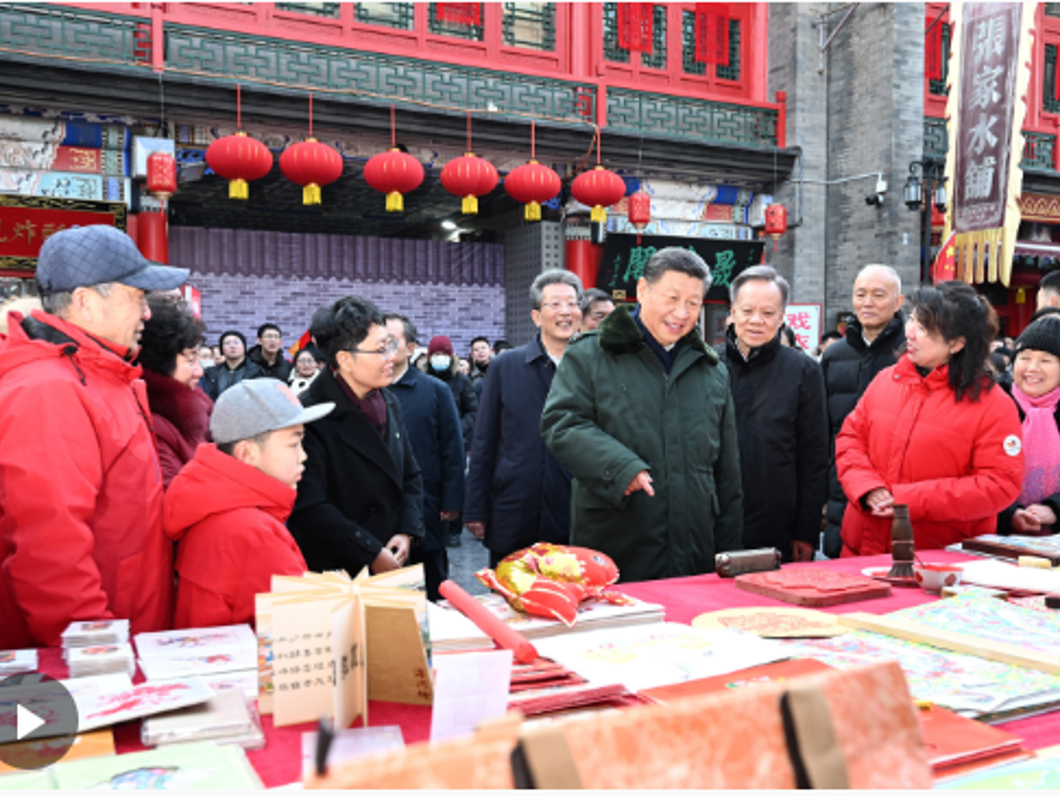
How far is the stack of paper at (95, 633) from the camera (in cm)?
152.5
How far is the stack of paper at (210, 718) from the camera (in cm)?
122.0
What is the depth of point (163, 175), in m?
7.004
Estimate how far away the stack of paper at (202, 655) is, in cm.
156.6
